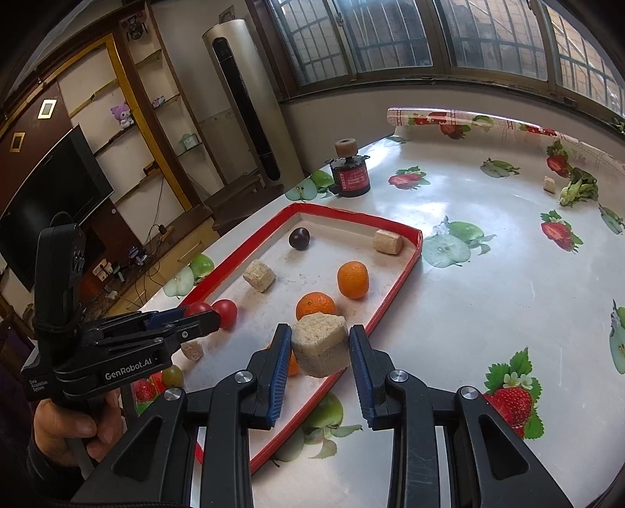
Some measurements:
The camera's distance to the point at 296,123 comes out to 5.9 ft.
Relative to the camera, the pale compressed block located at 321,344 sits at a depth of 0.4 ft.
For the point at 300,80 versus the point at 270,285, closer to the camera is the point at 270,285.
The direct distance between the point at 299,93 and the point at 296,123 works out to 1.0 ft.
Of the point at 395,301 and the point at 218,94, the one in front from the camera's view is the point at 395,301.
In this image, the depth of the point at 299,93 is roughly 5.5 ft.
